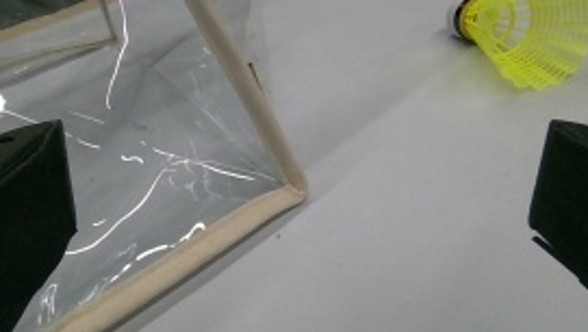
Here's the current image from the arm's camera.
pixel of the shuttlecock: (534, 22)
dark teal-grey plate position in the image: No dark teal-grey plate in this image
